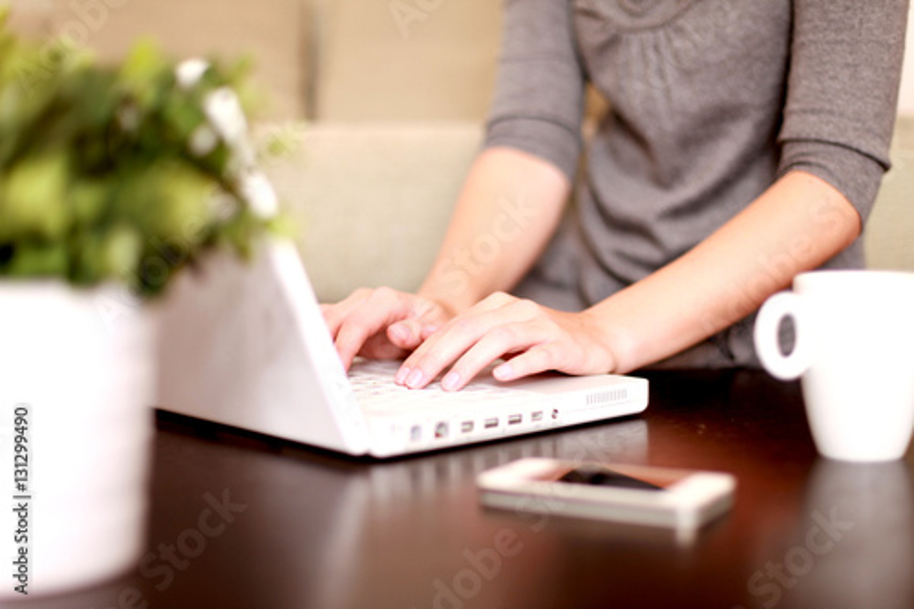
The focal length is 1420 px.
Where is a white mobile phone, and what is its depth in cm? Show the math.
Pixel: (609, 492)
Edge pixels: (478, 483), (732, 500)
Size in pixels = √((732 − 478)² + (500 − 483)²) = 255 px
Physical size ≈ 11.9 cm
Distance = focal length × physical size ÷ size in pixels = 1420 × 11.9 ÷ 255 = 66.3 cm
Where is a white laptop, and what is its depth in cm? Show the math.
Pixel: (308, 388)
Edge pixels: (165, 333), (640, 410)
Size in pixels = √((640 − 165)² + (410 − 333)²) = 481 px
Physical size ≈ 25.5 cm
Distance = focal length × physical size ÷ size in pixels = 1420 × 25.5 ÷ 481 = 75.3 cm
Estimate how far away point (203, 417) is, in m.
0.827
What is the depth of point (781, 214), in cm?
102.3
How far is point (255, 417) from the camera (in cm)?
78.9
